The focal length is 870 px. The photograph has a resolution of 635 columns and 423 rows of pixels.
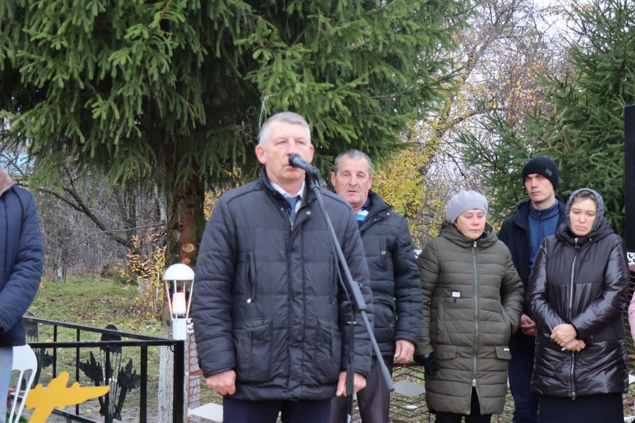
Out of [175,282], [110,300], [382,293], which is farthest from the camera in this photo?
[110,300]

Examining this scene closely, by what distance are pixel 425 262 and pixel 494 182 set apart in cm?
320

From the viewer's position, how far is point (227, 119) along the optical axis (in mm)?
6938

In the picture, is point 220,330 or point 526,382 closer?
point 220,330

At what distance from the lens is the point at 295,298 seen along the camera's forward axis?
328cm

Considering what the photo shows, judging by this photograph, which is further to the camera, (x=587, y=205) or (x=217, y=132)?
(x=217, y=132)

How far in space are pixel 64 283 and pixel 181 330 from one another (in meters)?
20.4

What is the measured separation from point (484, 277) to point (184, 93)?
2.76 metres

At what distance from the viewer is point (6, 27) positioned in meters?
5.99

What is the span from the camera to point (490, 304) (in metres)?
4.77

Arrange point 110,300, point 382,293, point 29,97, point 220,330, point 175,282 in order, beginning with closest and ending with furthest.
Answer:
point 220,330, point 382,293, point 175,282, point 29,97, point 110,300

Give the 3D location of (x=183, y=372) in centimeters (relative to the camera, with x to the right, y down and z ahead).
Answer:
(-77, 92, 497)

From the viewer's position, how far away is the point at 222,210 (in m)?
3.35

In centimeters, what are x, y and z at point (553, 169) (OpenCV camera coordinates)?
(143, -25, 528)

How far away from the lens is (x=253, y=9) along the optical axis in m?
6.63

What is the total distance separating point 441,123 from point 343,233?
13582mm

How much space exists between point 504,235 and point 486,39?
17079 millimetres

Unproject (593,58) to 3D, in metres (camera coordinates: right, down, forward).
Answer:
(2.37, -1.31, 7.50)

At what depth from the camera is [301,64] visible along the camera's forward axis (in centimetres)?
619

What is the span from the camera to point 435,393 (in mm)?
4779

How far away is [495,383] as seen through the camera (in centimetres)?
474

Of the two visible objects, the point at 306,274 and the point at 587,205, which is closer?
the point at 306,274

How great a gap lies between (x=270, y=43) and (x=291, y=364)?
346 centimetres
